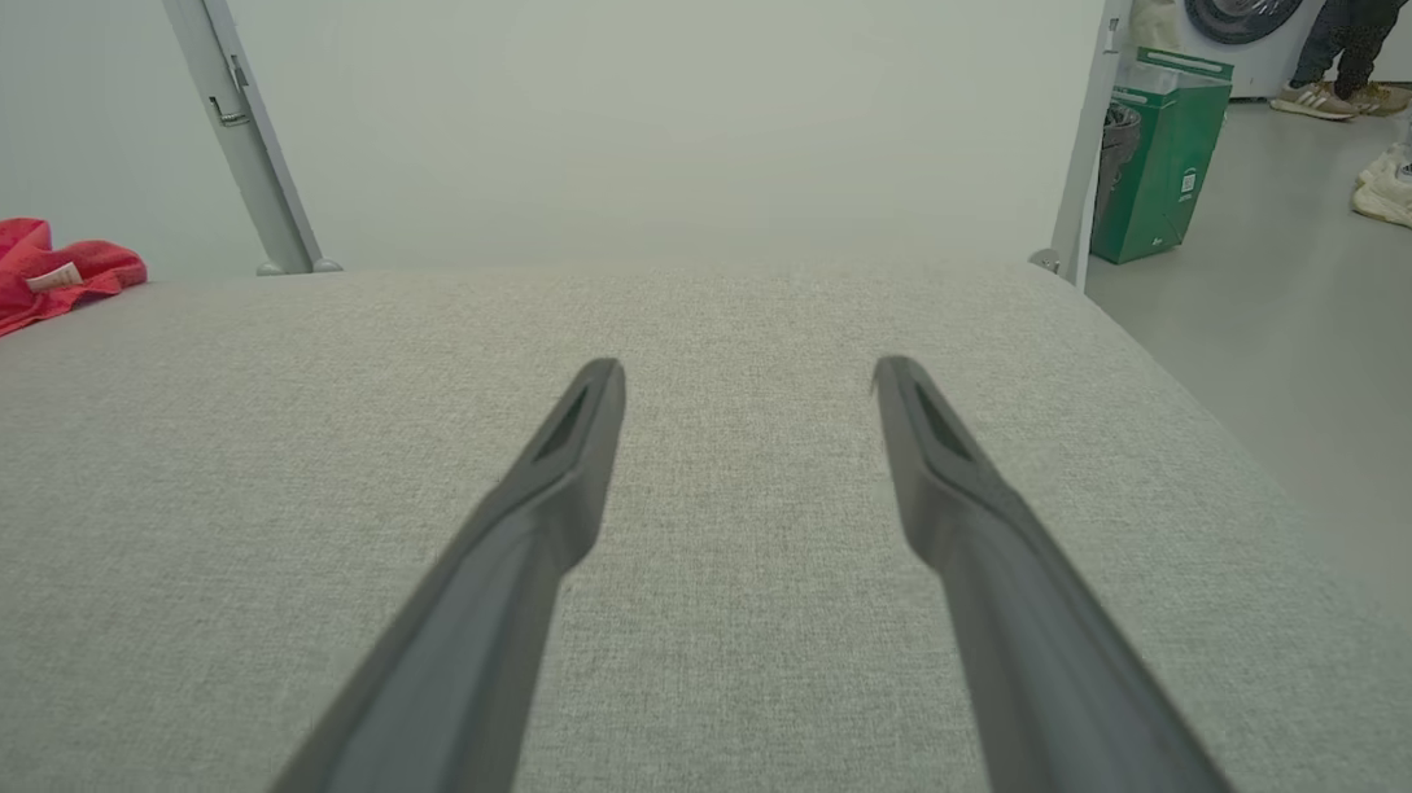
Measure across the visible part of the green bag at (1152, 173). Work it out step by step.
Actual size ~ 41.4 cm
Opposite edges: (1132, 259), (1180, 54)
Size in pixels = sqrt((1180 - 1132)**2 + (259 - 54)**2) = 211 px
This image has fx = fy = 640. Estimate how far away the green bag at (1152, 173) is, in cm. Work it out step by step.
Depth = focal length * actual size / size in pixels = 640 * 41.4 / 211 = 125.6 cm
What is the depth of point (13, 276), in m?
0.423
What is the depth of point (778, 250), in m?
0.772
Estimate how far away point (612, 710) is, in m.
0.196
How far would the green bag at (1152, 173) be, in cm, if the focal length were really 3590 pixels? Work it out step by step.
Depth = focal length * actual size / size in pixels = 3590 * 41.4 / 211 = 704.4 cm
